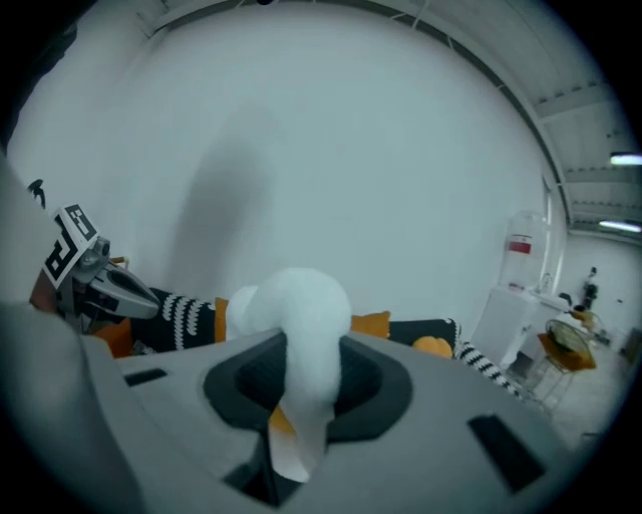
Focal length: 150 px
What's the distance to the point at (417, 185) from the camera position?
49.2cm
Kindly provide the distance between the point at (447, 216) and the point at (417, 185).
20.1cm
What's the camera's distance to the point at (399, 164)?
47.7cm
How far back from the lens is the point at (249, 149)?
44.9cm
